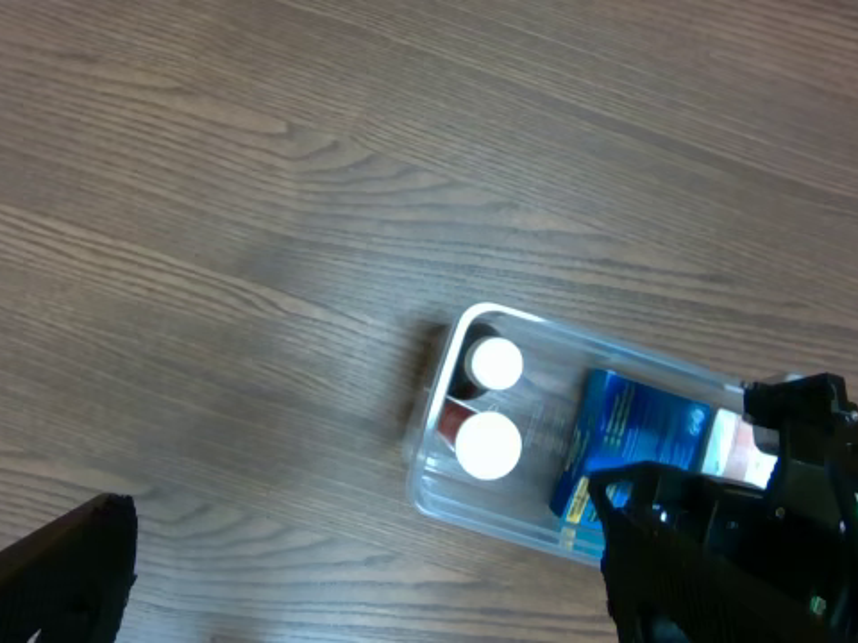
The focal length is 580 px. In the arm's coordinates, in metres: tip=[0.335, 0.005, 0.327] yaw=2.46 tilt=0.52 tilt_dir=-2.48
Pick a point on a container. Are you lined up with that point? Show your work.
Container: pixel (499, 508)
Spot straight below the gripper: (311, 391)
Error right in the image ≈ 0.143 m
Error up in the image ≈ -0.089 m
Image right, in the arm's axes = (cos(yaw), sin(yaw)) = (cos(2.46), sin(2.46)) = (-0.777, 0.630)
Image up, in the arm's axes = (-sin(yaw), cos(yaw)) = (-0.630, -0.777)
Move = error right × image right + error up × image up = 0.143 × (-0.777, 0.630) + (-0.089) × (-0.630, -0.777) = (-0.055, 0.159) m
Target = tip + move = (0.335, 0.005) + (-0.055, 0.159) = (0.280, 0.164) m
Distance to move = √((-0.055)² + 0.159²) = 0.168 m
Lined up (within 0.02 m)? 0.168 ≥ 0.02, so no
